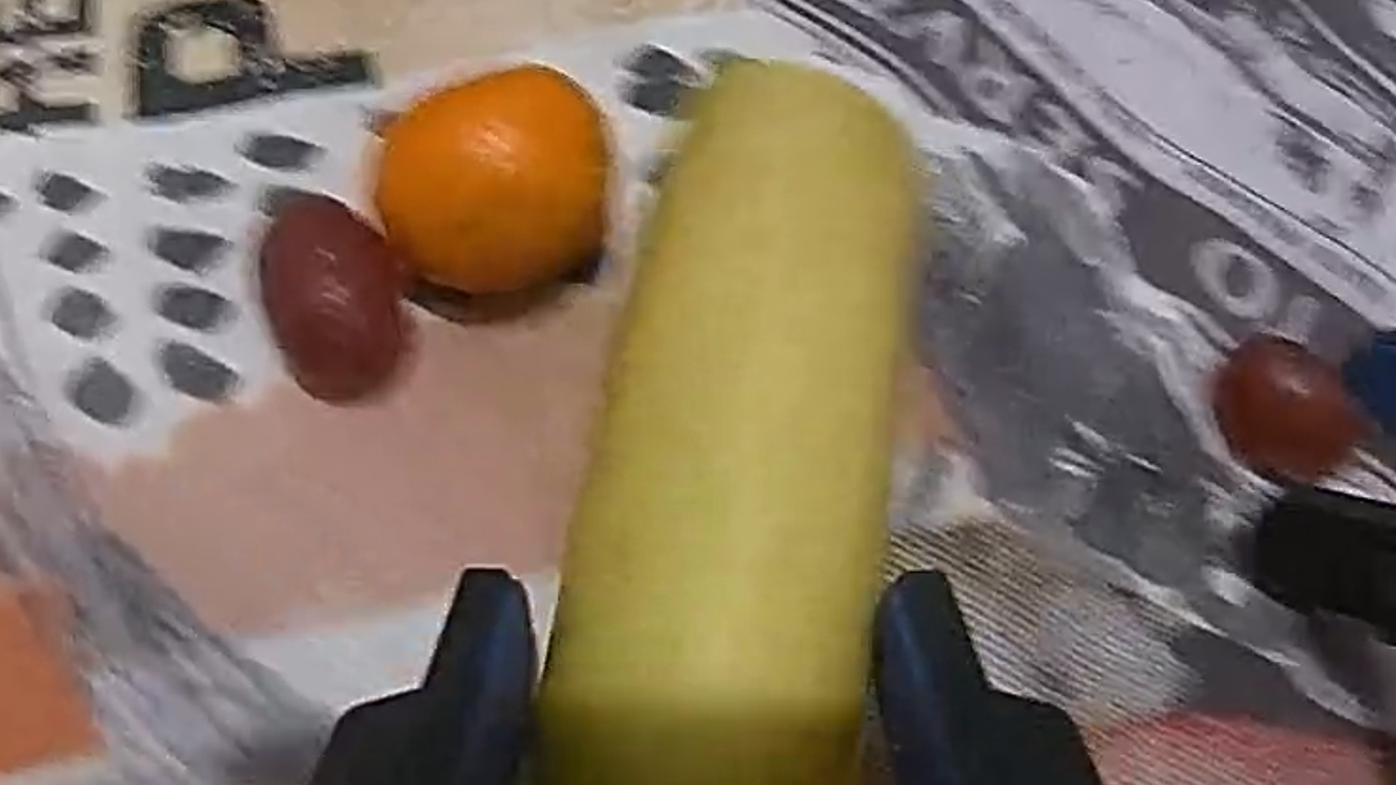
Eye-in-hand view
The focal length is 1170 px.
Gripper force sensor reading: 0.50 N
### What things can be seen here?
A long yellow cylindrical object, an orange fruit, two reddish grape-like objects, dark gripper jaws and a patterned surface are in view.

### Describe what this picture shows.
A gripper's two dark jaws are on either side of a long yellow cylindrical object, with a small orange fruit and two reddish, grape-like objects lying on a printed surface.

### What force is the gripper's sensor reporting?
The gripper's force sensor is reporting 0.50 N.

### what's the real distance the small orange near 494,205 to the dark red grape near 333,294
approx. 0.9 in

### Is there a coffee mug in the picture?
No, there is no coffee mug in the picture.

### Which of these two is further from the camera: the yellow cylinder near 740,492, the dark red grape near 333,294?
the dark red grape

